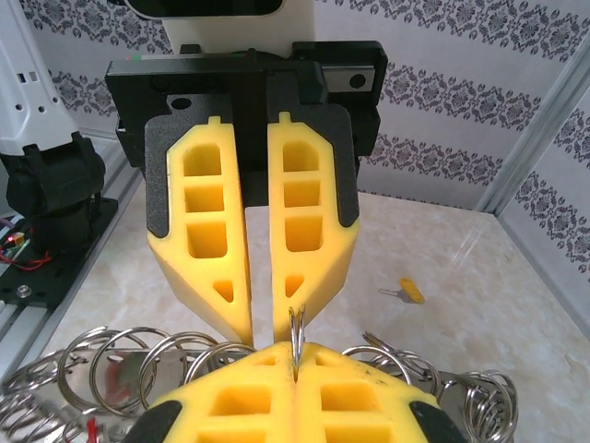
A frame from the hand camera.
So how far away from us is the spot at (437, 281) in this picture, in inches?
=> ~22.2 inches
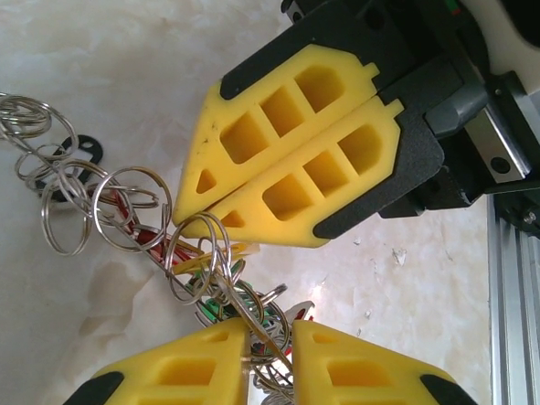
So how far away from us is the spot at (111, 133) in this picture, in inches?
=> ~9.0 inches
